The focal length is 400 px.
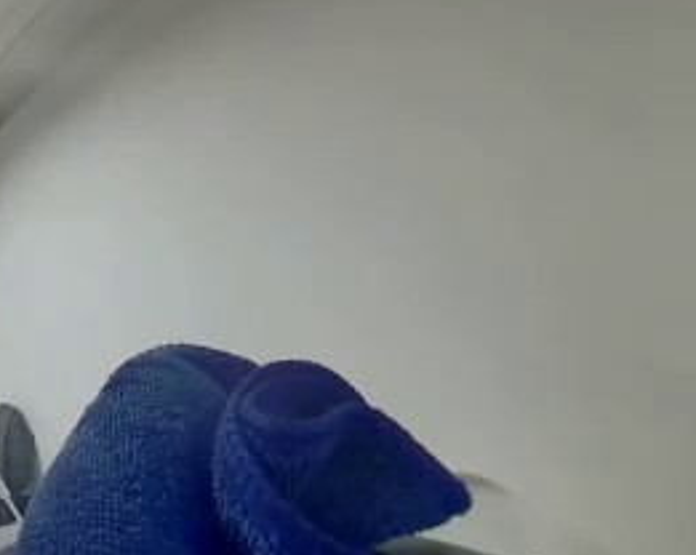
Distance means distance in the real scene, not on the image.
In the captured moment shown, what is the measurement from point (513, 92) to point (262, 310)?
2.227 ft

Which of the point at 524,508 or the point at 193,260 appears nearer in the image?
the point at 524,508

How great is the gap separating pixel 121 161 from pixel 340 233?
742mm

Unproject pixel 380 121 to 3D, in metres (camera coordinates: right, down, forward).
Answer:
(0.079, -0.327, 0.868)

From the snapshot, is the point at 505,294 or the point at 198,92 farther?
the point at 198,92

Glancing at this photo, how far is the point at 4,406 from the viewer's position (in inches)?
40.75

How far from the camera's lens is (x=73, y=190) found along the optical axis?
43.95 inches

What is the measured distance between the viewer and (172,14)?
1114 mm

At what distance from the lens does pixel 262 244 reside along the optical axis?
2.925ft

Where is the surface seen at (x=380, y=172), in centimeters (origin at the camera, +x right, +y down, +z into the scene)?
(7.0, -21.2, 84.9)

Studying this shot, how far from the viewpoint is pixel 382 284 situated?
80.5cm

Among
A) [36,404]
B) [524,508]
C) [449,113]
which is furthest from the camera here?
[36,404]

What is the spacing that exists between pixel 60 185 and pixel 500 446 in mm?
1467

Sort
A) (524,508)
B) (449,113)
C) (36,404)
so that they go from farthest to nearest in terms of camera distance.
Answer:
(36,404)
(449,113)
(524,508)

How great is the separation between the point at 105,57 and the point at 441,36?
113.8 centimetres

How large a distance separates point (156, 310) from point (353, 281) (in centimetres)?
51.3

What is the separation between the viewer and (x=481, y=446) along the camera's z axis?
70.3cm

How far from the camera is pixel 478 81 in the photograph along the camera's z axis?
0.827 metres

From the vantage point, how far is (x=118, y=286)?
3.275 feet

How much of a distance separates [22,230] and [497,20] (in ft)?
5.283

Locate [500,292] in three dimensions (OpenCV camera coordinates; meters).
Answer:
(0.268, 0.024, 0.746)

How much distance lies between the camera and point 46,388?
102.9 centimetres

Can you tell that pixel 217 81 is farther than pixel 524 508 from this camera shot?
Yes
